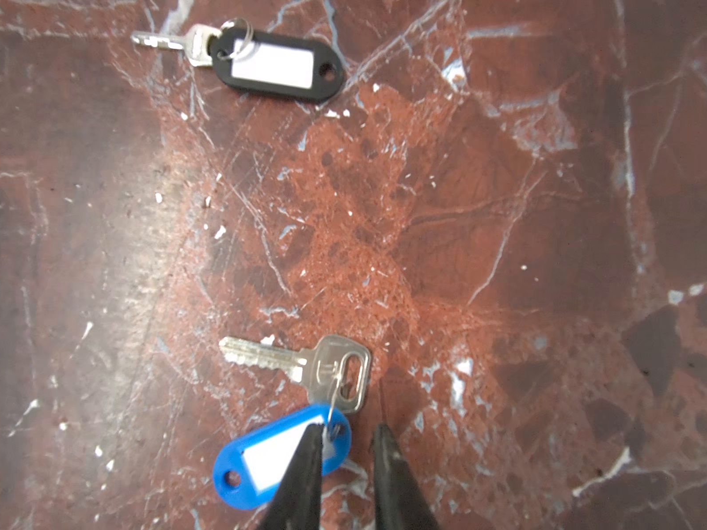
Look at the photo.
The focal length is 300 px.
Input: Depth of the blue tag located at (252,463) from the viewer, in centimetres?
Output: Around 10.1 centimetres
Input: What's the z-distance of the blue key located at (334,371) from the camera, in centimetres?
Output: Around 10.6 centimetres
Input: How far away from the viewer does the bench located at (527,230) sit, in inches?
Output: Around 4.7 inches
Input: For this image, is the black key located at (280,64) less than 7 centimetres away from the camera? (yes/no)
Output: No
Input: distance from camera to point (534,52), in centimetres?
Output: Around 12.7 centimetres
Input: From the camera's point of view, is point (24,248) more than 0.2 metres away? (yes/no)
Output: No
